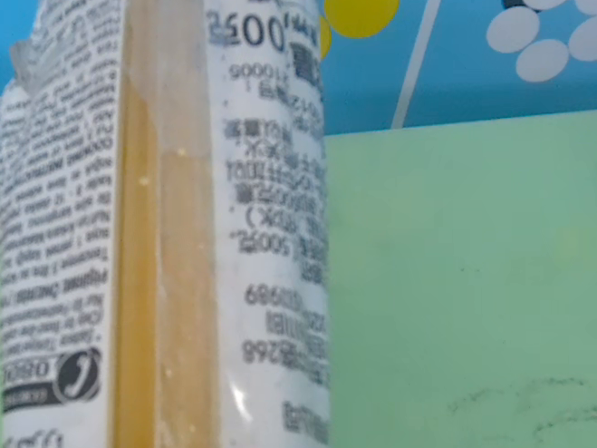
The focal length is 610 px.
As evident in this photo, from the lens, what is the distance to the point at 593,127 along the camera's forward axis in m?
0.224

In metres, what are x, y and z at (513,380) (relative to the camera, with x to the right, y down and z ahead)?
(0.049, 0.037, 0.161)

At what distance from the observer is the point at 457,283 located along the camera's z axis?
179 millimetres

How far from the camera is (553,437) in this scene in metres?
0.152

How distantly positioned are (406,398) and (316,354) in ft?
0.270

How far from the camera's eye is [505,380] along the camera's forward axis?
0.161m

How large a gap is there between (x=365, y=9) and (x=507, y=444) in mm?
221

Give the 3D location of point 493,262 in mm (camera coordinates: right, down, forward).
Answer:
(49, 12, 185)

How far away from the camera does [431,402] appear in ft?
0.507

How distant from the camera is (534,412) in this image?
0.512 ft

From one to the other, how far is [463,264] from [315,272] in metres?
0.105

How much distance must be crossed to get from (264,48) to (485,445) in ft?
0.325

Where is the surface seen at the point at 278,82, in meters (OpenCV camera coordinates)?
(-0.004, -0.019, 0.099)

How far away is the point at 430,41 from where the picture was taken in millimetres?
331

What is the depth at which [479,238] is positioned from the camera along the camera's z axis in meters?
0.190

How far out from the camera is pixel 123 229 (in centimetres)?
8.0
